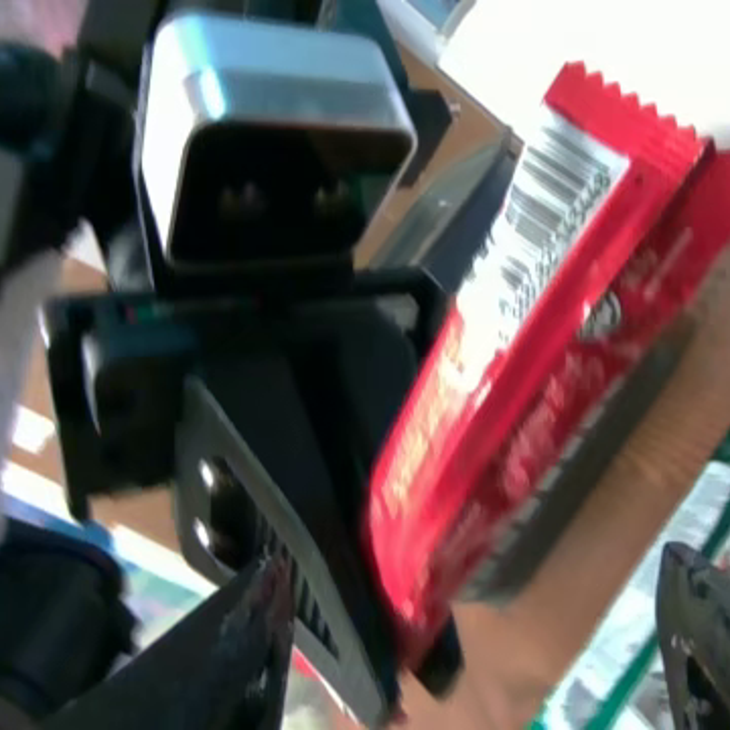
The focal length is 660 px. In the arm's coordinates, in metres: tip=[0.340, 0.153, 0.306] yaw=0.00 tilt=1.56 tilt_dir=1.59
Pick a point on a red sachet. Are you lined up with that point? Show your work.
Red sachet: pixel (595, 222)
Going straight down, the gripper lands: right of the picture
Offset right in the picture ≈ 0.052 m (measured in the arm's xy plane; from this camera angle, the point appears left of the landing spot)
Offset up in the picture ≈ 0.012 m
Picture right, in the arm's axes = (cos(yaw), sin(yaw)) = (cos(0.00), sin(0.00)) = (1.000, 0.000)
Picture up, in the arm's axes = (-sin(yaw), cos(yaw)) = (0.000, 1.000)
Move = offset right × picture right + offset up × picture up = 0.052 × (1.000, 0.000) + 0.012 × (0.000, 1.000) = (0.052, 0.012) m
New position = tip + move = (0.340, 0.153) + (0.052, 0.012) = (0.392, 0.165) m
Length of the move = √(0.052² + 0.012²) = 0.053 m
Lined up (within 0.02 m)? 0.053 ≥ 0.02, so no
